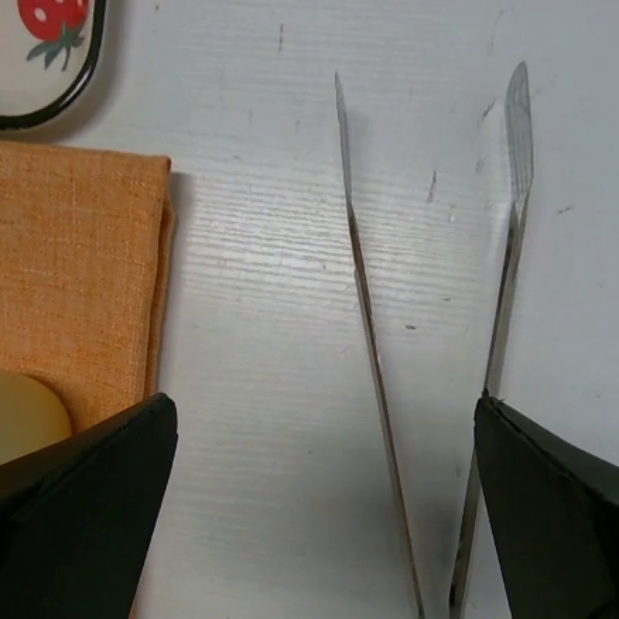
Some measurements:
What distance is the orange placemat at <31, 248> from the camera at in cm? 26.2
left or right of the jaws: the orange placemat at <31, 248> left
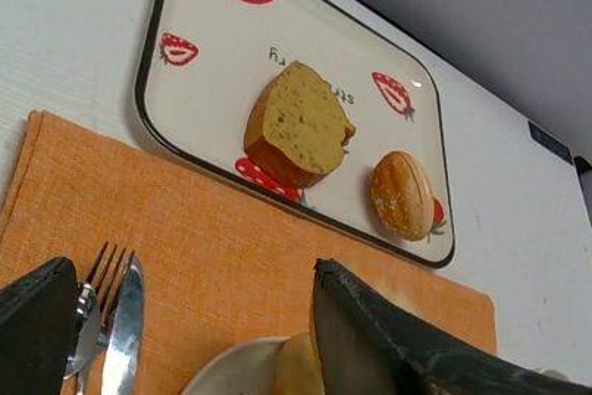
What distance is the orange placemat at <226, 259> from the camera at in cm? 41.1
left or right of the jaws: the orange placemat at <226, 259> right
